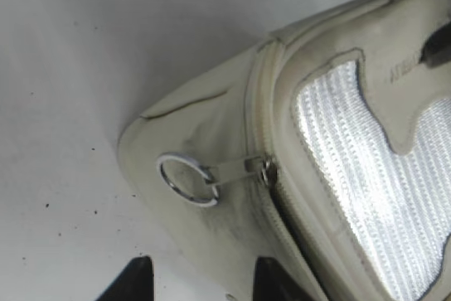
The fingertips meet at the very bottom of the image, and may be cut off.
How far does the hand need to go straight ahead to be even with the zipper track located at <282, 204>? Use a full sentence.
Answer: Only counting the approach direction, the zipper track located at <282, 204> is forward of the fingertip plane by 1.3 inches.
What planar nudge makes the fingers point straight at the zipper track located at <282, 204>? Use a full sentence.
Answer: The in-plane displacement between the gripper axis and the zipper track located at <282, 204> amounts to 1.1 inches to the right and 0.6 inches up.
